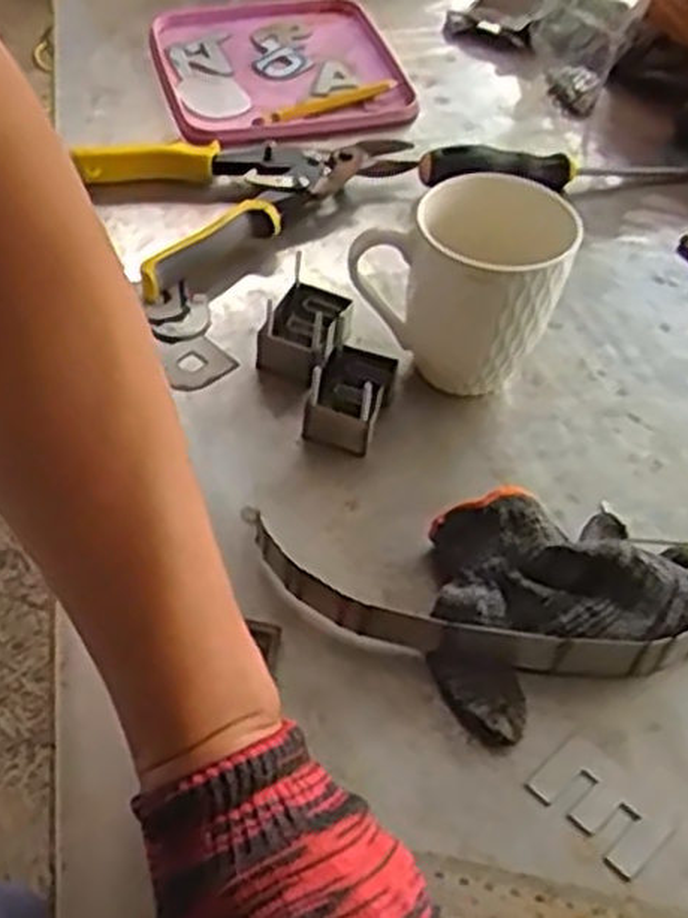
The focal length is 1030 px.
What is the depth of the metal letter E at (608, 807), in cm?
43.7
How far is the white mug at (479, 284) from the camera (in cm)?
57.4
